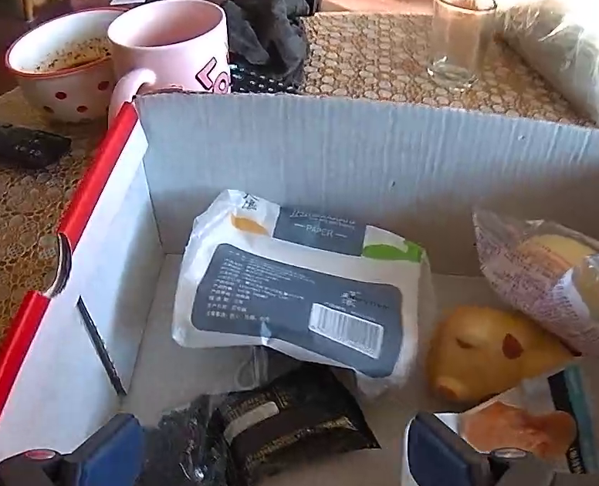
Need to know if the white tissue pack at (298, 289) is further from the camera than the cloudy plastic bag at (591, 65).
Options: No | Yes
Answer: No
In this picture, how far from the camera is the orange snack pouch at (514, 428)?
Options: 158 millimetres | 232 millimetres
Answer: 232 millimetres
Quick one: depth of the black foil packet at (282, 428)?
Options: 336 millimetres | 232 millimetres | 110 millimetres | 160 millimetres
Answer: 232 millimetres
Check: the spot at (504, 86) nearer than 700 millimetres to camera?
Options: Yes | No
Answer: Yes
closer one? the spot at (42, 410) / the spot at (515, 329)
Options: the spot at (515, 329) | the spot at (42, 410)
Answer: the spot at (42, 410)
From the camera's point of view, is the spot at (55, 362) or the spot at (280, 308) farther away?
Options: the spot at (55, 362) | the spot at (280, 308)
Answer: the spot at (280, 308)
